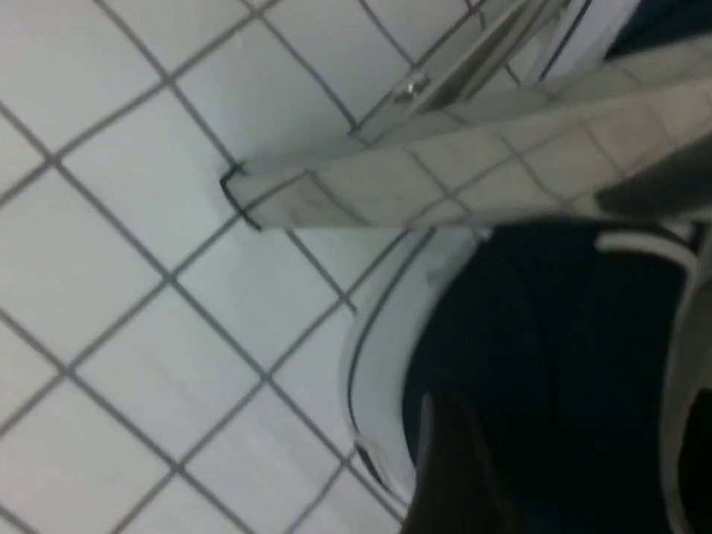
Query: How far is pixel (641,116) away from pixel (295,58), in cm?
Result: about 15.3 centimetres
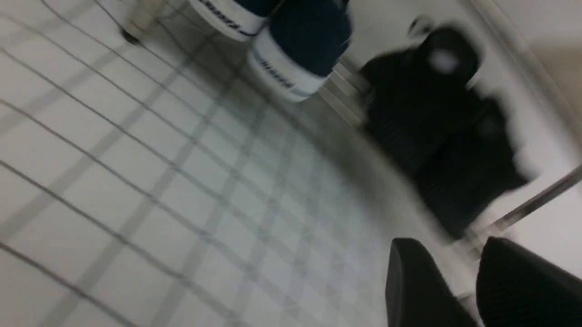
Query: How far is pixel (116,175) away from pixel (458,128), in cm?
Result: about 30.7 centimetres
